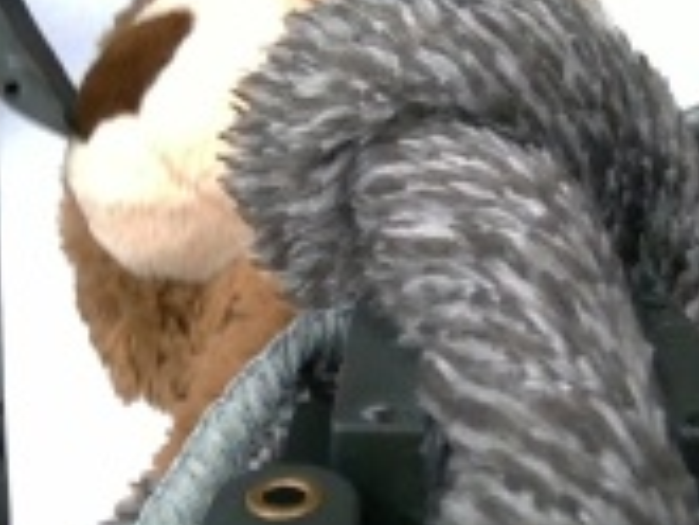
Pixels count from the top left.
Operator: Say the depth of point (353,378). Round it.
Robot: 8 centimetres
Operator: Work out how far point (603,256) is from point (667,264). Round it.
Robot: 2 centimetres
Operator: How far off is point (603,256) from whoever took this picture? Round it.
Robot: 9 centimetres
